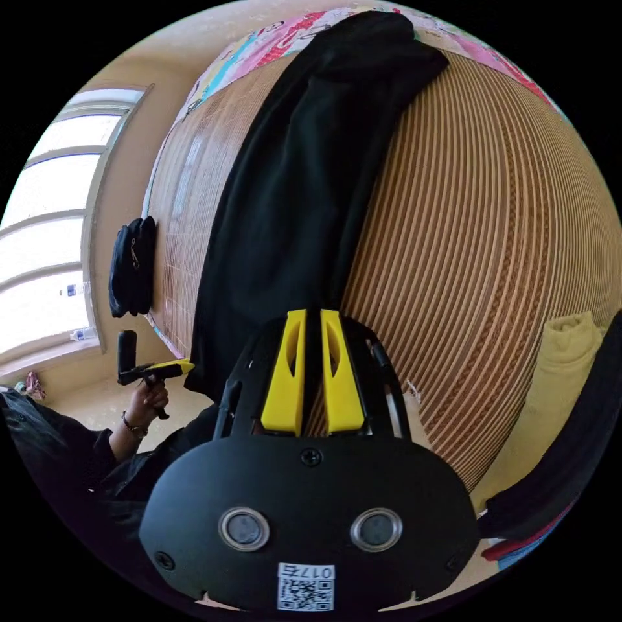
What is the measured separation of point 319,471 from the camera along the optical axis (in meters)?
0.04

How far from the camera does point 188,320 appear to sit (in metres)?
0.32

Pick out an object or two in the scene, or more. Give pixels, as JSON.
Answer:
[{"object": "folded yellow garment", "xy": [564, 363]}]

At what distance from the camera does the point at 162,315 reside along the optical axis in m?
0.41

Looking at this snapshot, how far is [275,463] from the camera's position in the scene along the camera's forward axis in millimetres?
43

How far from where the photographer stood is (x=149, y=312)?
1.546 ft

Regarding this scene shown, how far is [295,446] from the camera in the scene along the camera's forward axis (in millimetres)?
48

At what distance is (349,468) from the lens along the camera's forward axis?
0.137ft
